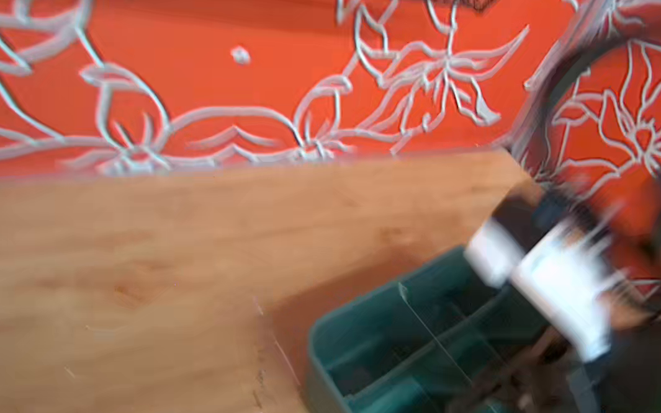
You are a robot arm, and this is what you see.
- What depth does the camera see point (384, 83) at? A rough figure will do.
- Roughly 64 centimeters from the viewpoint.
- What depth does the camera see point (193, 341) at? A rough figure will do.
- Roughly 40 centimeters from the viewpoint.
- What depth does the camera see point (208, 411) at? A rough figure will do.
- Roughly 36 centimeters from the viewpoint.
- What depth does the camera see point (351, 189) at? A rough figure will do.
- Roughly 61 centimeters from the viewpoint.
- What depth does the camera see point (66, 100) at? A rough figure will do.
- Roughly 49 centimeters from the viewpoint.
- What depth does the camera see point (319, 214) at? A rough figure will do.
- Roughly 56 centimeters from the viewpoint.
